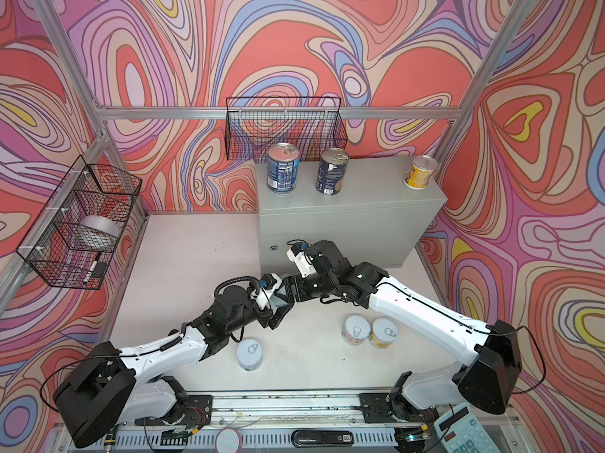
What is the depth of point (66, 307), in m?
0.79
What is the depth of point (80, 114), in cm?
86.3
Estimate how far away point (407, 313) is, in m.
0.49
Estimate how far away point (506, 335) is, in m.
0.42
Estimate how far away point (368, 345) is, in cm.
86.1
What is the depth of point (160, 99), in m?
0.91
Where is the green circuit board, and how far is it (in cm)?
(173, 436), 71.4 cm
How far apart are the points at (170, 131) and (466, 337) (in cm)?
101.8
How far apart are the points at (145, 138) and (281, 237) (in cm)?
61.5
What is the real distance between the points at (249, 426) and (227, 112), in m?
0.92
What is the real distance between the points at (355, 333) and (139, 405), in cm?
59.7
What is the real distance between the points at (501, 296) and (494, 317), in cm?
7.3
